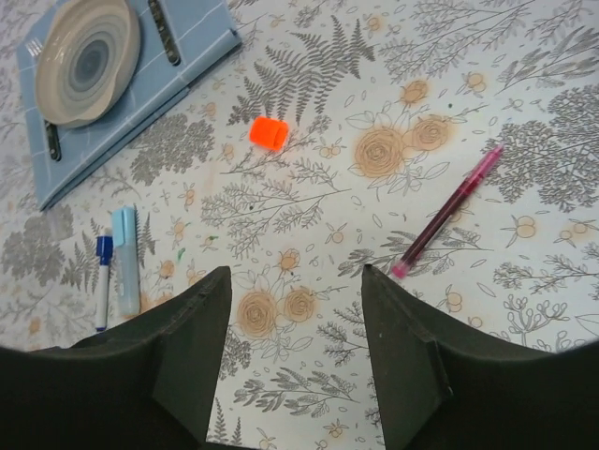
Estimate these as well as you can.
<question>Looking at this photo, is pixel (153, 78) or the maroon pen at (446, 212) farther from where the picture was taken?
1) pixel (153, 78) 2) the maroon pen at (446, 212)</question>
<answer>1</answer>
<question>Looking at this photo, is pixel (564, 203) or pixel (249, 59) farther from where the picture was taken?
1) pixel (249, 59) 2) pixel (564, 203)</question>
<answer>1</answer>
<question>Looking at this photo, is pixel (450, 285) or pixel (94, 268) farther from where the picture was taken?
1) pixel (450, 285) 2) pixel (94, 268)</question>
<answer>2</answer>
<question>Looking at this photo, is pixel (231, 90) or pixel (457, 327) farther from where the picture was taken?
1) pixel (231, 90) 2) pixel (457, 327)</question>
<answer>1</answer>
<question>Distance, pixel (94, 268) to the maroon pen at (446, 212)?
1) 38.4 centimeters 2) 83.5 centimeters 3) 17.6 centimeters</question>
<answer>1</answer>
